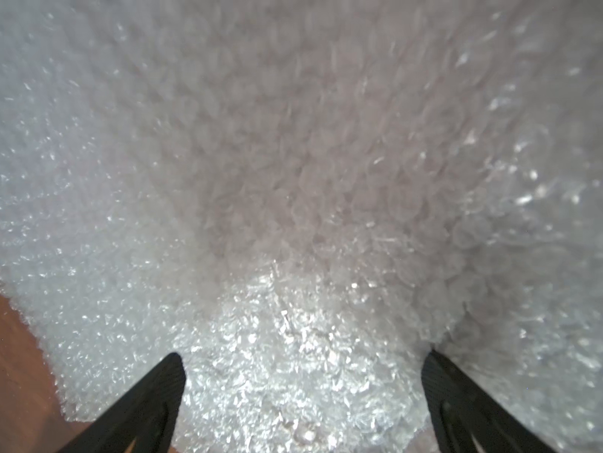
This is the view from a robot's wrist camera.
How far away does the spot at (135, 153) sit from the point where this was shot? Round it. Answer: 10 cm
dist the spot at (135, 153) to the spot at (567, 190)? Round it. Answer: 15 cm
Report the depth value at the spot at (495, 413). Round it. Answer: 6 cm
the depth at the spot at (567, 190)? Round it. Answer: 7 cm
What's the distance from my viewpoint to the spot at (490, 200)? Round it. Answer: 8 cm
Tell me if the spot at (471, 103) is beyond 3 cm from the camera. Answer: yes
